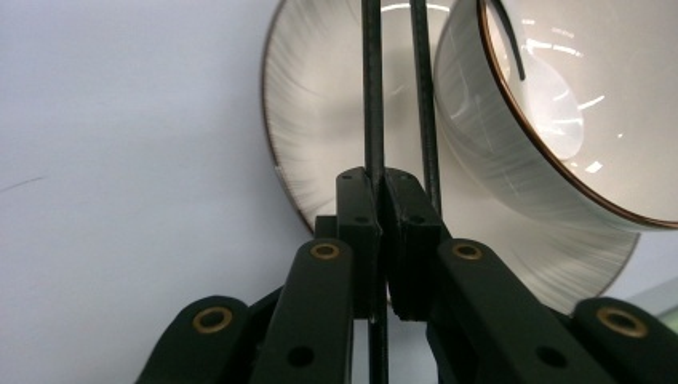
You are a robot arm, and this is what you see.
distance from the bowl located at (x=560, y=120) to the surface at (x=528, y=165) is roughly 84 mm
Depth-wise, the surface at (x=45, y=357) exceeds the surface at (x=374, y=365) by 25 mm.
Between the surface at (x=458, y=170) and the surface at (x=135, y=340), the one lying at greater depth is the surface at (x=458, y=170).
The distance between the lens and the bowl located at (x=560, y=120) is 161 mm.
